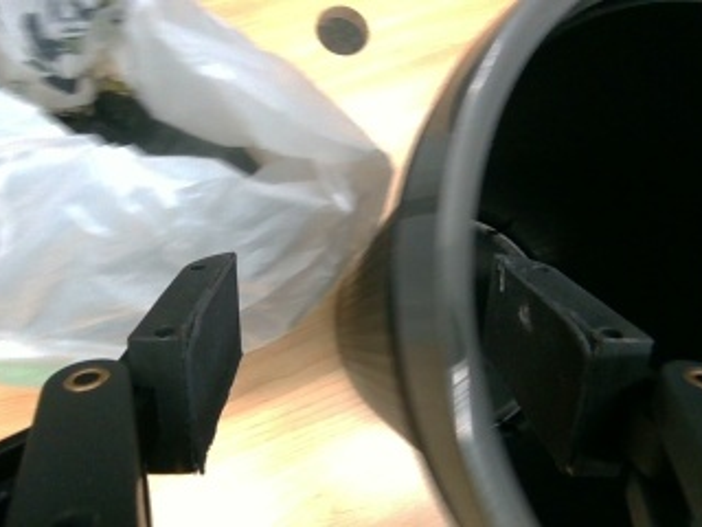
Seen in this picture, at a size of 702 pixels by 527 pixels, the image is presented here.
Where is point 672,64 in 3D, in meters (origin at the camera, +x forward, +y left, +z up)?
(0.216, -0.139, 0.086)

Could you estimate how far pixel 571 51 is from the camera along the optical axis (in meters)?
0.215

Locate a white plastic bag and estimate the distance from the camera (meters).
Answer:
(104, 220), 0.165 meters

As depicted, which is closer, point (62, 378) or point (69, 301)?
point (62, 378)

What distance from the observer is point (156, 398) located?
0.070 m

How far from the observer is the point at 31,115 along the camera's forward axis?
6.78 inches

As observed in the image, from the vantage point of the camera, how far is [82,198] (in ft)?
0.528

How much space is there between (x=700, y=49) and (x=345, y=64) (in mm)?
288

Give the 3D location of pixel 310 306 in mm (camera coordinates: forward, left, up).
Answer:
(264, 23, -24)

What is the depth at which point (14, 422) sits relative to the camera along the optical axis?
0.338m

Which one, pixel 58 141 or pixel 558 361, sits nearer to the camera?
pixel 558 361

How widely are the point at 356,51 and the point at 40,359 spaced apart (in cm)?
35.9

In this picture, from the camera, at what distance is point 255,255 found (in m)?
0.200

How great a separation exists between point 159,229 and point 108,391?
119 mm

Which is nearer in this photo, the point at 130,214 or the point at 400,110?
the point at 130,214

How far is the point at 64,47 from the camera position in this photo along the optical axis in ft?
0.700

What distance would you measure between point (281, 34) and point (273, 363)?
292 millimetres

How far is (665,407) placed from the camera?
0.066m
